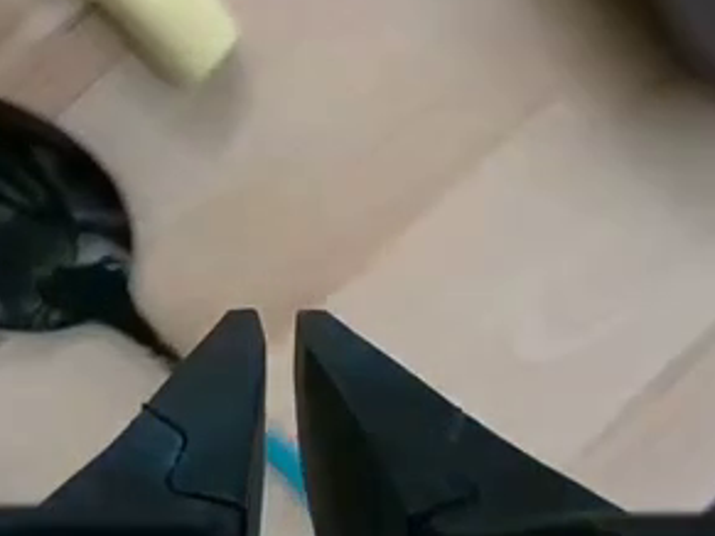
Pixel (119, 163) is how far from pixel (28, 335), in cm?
4.3 centimetres

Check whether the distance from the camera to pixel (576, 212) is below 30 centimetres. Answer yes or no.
yes

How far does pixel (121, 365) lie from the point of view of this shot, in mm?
178 millimetres

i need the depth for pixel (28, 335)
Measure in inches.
6.5 inches

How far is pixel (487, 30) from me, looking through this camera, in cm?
20.0 centimetres

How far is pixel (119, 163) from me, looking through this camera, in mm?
166 millimetres

